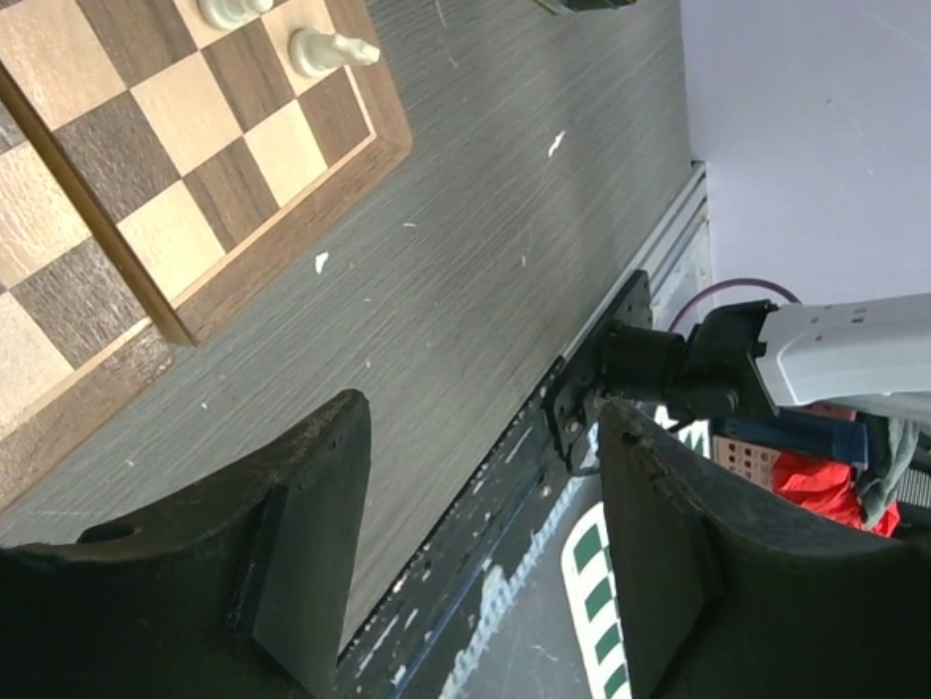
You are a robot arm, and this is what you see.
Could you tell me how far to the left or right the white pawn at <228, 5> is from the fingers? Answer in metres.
Estimate: 0.084 metres left.
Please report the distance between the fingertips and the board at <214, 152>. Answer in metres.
0.146 metres in a straight line.
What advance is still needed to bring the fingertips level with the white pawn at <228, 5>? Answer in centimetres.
About 14.0 centimetres.
